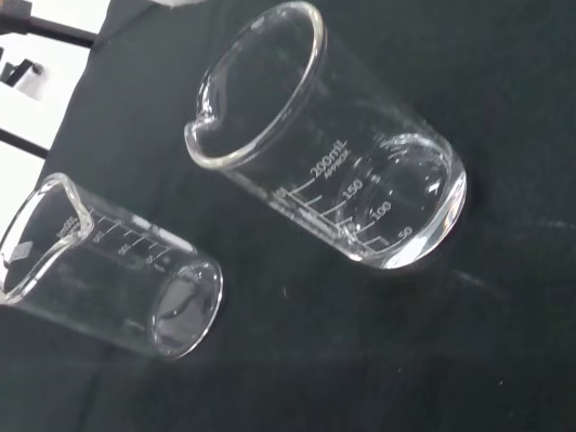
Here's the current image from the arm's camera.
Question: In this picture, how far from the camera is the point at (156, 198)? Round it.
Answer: approx. 0.46 m

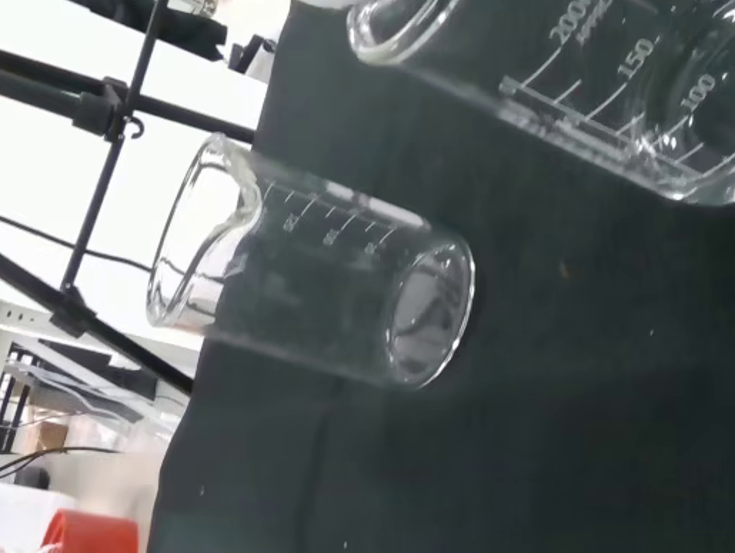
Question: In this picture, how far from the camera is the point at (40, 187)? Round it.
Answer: approx. 2.08 m

